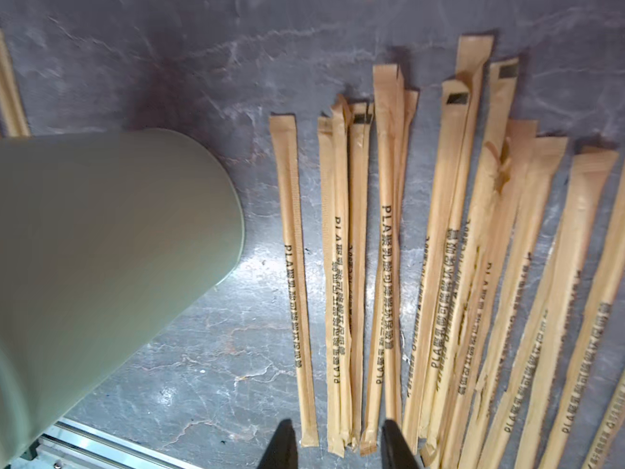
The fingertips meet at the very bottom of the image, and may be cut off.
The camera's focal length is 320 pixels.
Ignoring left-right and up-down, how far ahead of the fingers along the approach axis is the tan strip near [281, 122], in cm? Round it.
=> about 13 cm
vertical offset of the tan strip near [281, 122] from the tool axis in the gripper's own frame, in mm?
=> 72 mm up
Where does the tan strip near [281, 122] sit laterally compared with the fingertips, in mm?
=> 35 mm left
